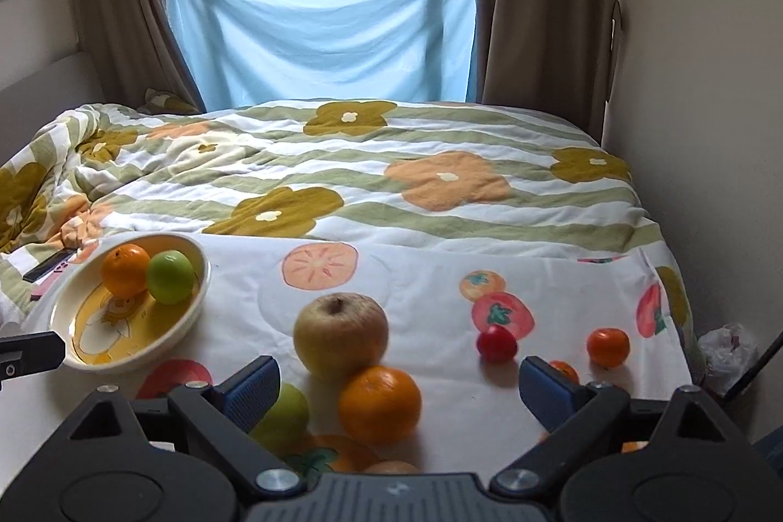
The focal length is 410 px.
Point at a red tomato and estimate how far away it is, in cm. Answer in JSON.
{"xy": [495, 344], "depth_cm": 32.3}
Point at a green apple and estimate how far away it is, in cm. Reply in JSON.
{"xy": [169, 272], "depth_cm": 35.6}
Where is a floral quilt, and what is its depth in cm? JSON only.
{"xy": [446, 175], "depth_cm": 94.1}
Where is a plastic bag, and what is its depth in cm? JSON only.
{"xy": [727, 349], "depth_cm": 61.4}
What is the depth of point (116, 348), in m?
0.327
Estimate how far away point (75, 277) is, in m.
0.367
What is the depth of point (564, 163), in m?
0.996
